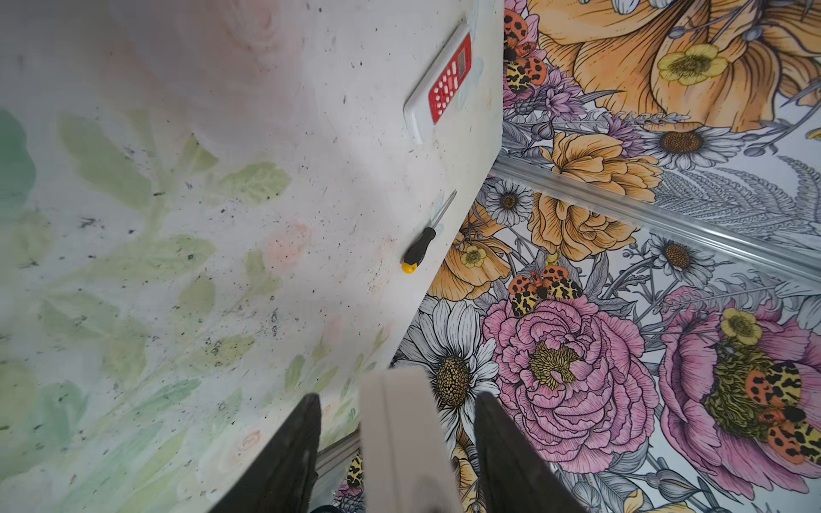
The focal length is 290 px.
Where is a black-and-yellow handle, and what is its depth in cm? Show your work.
Location: (414, 253)
Endpoints: (403, 270), (434, 229)
Size in the image = √((434 − 403)² + (270 − 229)²) = 51 px
Physical size ≈ 8.5 cm
Distance = focal length × physical size ÷ size in the image = 290 × 8.5 ÷ 51 = 48.3 cm
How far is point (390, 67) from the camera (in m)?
0.269
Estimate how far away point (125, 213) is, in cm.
14.8
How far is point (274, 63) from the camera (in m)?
0.181
